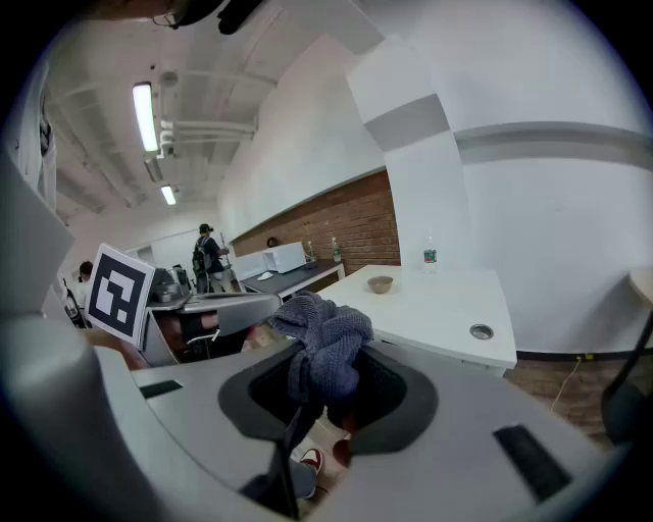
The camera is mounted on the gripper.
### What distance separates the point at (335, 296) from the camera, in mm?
About 707 millimeters.

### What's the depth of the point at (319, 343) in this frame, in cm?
About 9 centimeters.

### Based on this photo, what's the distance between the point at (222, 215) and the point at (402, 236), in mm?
About 5326 millimeters.

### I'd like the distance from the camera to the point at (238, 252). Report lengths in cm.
About 439 centimeters.

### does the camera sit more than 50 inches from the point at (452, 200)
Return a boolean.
False

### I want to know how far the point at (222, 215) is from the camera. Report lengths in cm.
About 423 centimeters.

